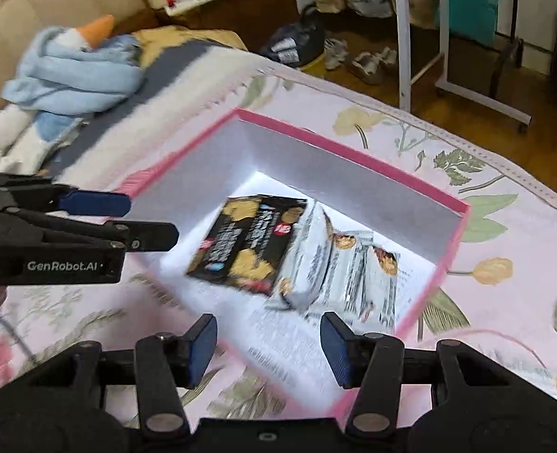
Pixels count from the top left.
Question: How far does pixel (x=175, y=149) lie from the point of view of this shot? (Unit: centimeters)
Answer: Roughly 58.4 cm from the viewpoint.

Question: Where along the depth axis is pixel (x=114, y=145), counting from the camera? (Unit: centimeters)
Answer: It's about 64.1 cm away.

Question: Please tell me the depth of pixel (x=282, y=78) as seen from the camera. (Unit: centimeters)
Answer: Maybe 64.6 cm.

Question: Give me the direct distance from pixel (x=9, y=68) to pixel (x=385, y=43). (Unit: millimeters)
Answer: About 1470 mm.

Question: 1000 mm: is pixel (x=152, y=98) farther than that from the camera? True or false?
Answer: False.

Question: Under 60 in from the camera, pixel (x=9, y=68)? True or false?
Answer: True.

